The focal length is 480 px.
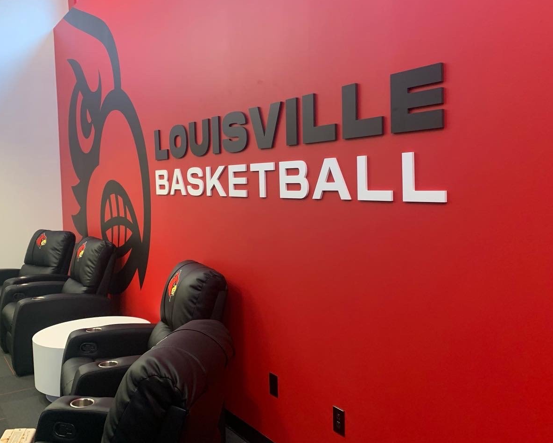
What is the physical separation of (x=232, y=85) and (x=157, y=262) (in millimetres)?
1710

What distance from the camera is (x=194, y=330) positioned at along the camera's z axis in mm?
1801

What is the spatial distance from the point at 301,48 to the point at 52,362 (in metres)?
2.50

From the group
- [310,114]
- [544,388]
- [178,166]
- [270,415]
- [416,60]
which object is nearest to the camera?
[544,388]

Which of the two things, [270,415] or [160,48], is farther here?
[160,48]

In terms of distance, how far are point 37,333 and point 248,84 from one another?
2.32 metres

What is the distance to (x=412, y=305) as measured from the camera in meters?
1.85

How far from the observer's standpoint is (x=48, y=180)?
236 inches

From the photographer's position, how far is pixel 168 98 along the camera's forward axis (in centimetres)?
339

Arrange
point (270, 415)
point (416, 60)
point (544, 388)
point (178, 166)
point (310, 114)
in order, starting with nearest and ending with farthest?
point (544, 388) → point (416, 60) → point (310, 114) → point (270, 415) → point (178, 166)

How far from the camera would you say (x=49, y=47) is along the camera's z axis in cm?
592

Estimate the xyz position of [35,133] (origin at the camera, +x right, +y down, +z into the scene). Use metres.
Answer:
(-3.00, -1.09, 5.91)

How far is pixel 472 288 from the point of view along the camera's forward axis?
5.38 ft

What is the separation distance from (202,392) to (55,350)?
2.05 metres

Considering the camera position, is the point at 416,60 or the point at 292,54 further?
the point at 292,54

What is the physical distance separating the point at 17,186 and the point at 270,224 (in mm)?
4579

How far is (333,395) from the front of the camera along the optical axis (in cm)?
223

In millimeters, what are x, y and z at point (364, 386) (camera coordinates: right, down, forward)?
(371, 694, 2069)

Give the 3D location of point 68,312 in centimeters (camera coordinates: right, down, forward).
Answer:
(-167, 74, 388)

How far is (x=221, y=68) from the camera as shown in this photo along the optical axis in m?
2.80

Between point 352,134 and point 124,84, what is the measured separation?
9.17 ft

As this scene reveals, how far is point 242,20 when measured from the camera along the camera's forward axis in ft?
8.54

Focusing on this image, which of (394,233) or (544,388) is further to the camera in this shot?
(394,233)
